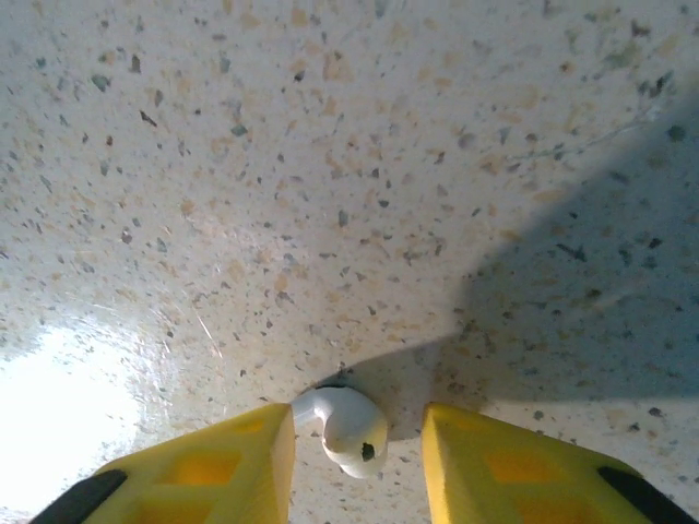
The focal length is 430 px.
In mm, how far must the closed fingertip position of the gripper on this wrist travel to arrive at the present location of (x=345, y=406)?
6

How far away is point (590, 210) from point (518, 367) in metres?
0.034

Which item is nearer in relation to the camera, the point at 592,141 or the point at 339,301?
the point at 592,141

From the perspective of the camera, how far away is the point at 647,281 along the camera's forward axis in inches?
2.84

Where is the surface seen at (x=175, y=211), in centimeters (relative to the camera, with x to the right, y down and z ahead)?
(-3.9, -1.2, 9.5)

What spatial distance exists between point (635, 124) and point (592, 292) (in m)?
0.029

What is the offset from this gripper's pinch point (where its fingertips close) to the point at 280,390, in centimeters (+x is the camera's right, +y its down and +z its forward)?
(-1.9, -0.3, 1.6)

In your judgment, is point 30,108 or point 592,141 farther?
point 30,108

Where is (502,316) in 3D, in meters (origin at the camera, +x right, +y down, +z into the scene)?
(0.029, 0.010, 0.083)

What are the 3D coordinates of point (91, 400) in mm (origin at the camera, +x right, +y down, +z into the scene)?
(-83, 43, 136)

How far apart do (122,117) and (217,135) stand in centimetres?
2.3

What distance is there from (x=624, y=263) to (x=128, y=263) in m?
0.107

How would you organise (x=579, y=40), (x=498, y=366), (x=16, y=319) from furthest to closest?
(x=16, y=319), (x=498, y=366), (x=579, y=40)

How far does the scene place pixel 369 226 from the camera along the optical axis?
8.3cm

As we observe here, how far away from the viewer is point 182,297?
105mm

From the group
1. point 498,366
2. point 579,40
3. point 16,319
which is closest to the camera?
point 579,40

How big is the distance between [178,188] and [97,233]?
0.096 feet

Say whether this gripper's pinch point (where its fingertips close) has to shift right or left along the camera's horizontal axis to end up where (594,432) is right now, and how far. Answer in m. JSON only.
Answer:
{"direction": "right", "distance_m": 0.049}

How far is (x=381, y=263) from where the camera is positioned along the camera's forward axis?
8.5 centimetres

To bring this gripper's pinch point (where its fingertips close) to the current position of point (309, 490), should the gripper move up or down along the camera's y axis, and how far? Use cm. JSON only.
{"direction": "down", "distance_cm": 3.0}

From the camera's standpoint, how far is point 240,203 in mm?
89

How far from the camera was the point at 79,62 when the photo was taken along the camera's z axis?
0.282 feet

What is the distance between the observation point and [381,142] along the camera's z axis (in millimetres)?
75

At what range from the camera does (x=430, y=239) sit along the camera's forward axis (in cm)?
8.0

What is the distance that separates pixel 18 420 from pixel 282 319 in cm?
12.9

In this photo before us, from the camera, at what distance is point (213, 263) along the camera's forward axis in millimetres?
98
